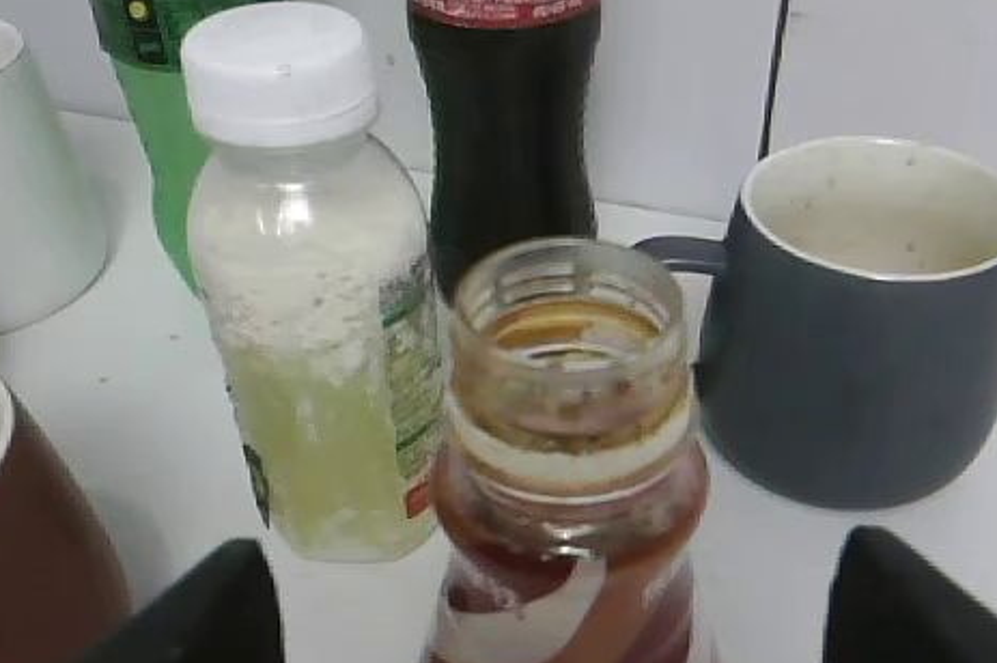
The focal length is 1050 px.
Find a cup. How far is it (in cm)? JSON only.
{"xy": [860, 332], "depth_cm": 26.2}
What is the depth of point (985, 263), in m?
0.288
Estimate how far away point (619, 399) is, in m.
0.120
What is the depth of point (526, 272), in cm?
12.8
